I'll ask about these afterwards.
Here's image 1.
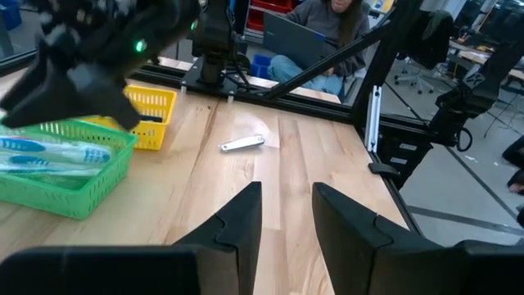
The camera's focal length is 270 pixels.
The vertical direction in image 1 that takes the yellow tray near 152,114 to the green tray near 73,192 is down.
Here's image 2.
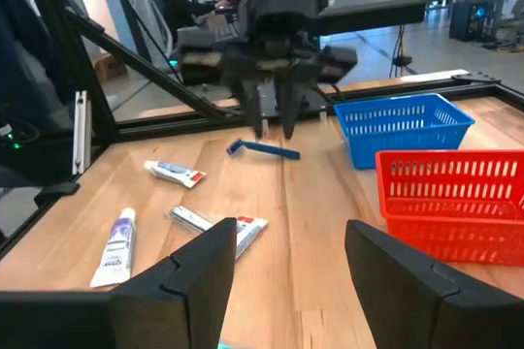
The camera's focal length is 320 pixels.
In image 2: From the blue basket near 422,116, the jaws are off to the left as seen in the photo.
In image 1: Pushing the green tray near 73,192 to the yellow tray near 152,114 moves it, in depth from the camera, farther
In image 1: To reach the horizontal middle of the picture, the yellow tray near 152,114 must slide right.
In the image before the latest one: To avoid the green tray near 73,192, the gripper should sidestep right.
